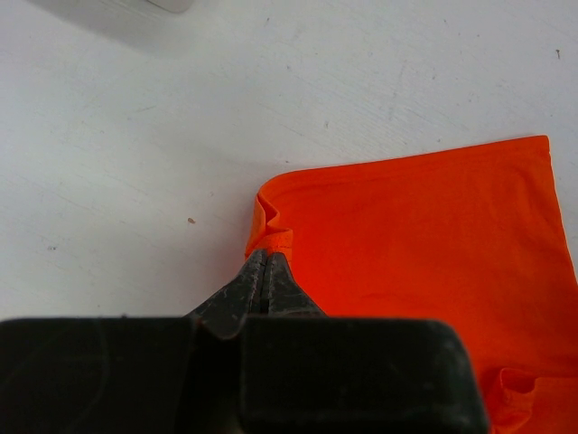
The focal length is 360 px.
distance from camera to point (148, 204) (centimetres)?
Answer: 31.3
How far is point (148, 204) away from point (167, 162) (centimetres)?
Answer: 4.1
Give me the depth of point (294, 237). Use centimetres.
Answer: 32.1
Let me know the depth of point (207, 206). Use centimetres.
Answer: 31.8
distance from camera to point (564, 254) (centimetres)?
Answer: 34.4
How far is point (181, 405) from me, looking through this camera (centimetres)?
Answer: 3.9
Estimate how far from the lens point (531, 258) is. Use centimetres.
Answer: 34.4
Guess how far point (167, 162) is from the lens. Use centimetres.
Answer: 31.6
